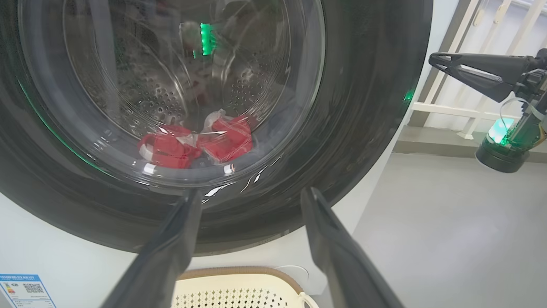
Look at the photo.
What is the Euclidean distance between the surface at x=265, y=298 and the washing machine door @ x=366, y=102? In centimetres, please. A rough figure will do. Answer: ~38 cm
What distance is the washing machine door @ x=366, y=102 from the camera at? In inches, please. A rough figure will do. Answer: The washing machine door @ x=366, y=102 sits about 11 in away.
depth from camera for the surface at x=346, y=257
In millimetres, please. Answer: About 72 mm from the camera.
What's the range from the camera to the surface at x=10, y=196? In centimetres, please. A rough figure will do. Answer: The camera is 24 cm from the surface at x=10, y=196.
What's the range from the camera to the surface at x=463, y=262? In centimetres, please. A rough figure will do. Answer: Estimated at 73 cm.
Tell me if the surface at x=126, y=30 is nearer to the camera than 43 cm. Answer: Yes.
